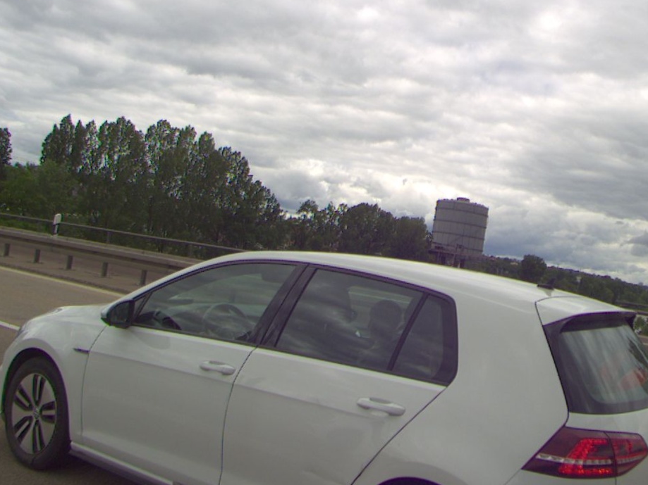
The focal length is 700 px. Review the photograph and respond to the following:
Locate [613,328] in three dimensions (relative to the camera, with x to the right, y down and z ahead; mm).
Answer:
(1080, 307, 2449)

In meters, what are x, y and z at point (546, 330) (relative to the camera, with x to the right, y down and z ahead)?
(0.85, 0.32, 2.54)

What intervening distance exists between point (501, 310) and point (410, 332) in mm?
405

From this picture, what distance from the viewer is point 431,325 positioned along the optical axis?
3018 mm

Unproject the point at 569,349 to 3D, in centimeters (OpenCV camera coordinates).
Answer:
(95, 40, 257)

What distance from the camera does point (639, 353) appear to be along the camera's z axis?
7.74 ft

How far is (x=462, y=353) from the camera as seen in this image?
3729 mm

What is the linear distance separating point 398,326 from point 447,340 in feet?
1.03

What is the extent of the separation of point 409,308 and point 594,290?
872 millimetres

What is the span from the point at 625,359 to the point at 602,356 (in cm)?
8

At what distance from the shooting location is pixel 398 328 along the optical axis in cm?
290

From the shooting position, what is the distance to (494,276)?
118 inches

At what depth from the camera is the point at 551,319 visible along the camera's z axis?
8.43 ft

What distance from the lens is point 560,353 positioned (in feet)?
8.45

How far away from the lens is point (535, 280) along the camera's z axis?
3.28 meters

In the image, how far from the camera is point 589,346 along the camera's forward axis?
94.4 inches
